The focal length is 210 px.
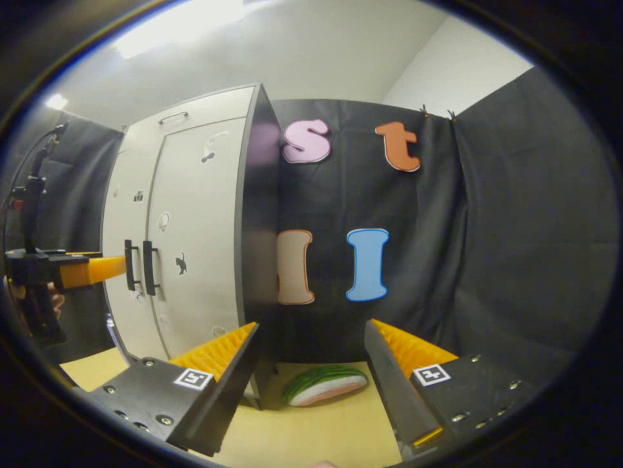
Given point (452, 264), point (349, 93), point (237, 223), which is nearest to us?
point (237, 223)

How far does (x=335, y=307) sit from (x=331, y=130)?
0.81m

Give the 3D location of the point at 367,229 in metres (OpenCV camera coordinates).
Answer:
(0.209, -0.018, 0.754)

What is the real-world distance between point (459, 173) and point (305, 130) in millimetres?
710

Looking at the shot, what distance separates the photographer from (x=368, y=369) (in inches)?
28.56

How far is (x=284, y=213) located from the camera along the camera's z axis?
2.479ft

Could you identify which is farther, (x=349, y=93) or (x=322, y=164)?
(x=349, y=93)

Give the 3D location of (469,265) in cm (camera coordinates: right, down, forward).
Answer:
(66.0, 14.4, 67.9)

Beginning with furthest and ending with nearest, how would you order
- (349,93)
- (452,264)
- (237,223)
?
(349,93) > (452,264) > (237,223)

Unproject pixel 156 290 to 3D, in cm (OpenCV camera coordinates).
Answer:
(-40.2, 16.2, 41.3)

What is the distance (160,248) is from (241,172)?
290 millimetres

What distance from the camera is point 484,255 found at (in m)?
0.60

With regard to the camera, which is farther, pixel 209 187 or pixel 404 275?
pixel 404 275

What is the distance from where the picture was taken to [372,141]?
0.76 meters

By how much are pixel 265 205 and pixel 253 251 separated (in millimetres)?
176

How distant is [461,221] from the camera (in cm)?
72.4

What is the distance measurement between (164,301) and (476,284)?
106.4 centimetres

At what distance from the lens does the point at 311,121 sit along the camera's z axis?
2.521 ft

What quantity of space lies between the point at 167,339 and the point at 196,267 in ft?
0.95

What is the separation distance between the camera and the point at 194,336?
0.40m

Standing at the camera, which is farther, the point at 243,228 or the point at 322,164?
the point at 322,164

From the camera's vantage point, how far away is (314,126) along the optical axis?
764mm

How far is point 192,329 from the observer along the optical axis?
403 millimetres
